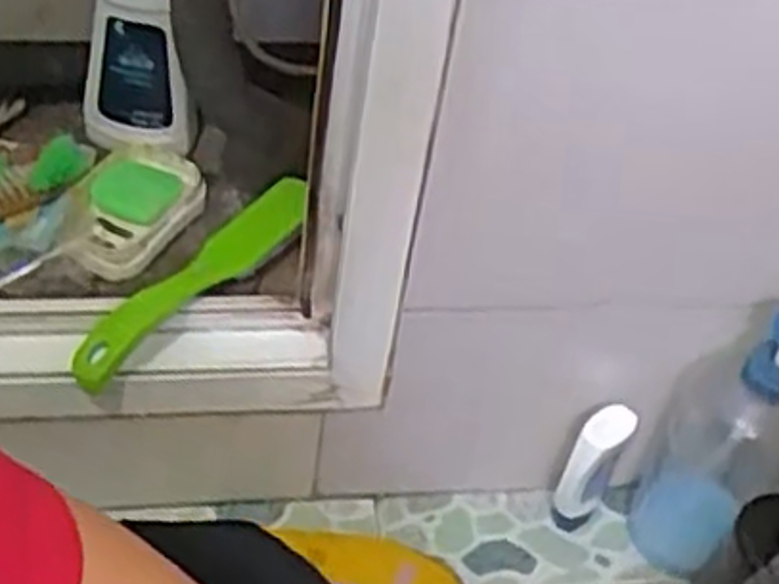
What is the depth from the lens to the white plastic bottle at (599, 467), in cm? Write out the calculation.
Opposite edges: (622, 403), (561, 529)
Physical size parallel to the image plane ~ 10.2 cm
Size in pixels = sqrt((622 - 561)**2 + (529 - 403)**2) = 140 px
Focal length ~ 1180 px
Depth = focal length * physical size / size in pixels = 1180 * 10.2 / 140 = 86.0 cm
